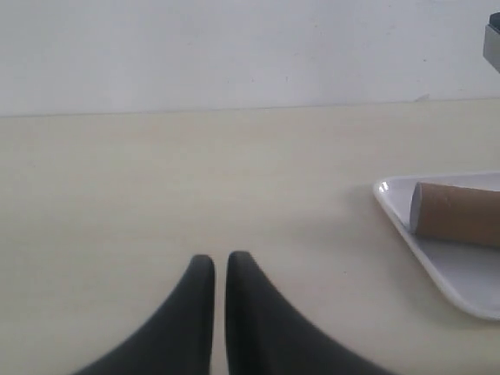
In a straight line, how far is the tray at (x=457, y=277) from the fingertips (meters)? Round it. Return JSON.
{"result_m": 0.31}
